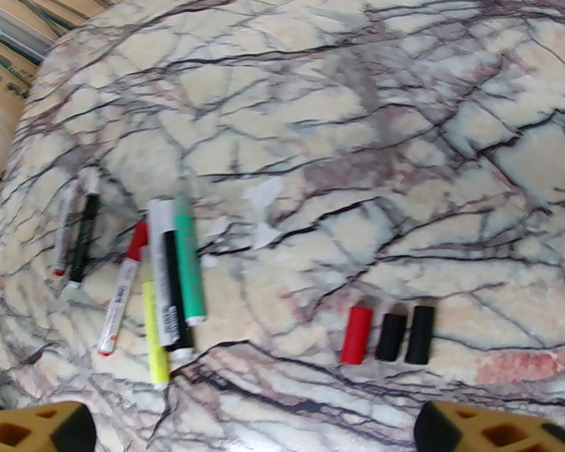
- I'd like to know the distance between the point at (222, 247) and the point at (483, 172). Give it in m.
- ~0.214 m.
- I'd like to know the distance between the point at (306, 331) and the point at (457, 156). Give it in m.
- ~0.164 m.
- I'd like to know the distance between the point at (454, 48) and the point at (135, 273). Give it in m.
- ~0.353 m.
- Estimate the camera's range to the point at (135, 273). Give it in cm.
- ~36.4 cm.
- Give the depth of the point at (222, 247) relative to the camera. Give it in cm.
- ~32.7 cm.
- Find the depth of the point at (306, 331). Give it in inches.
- ~10.9 in.
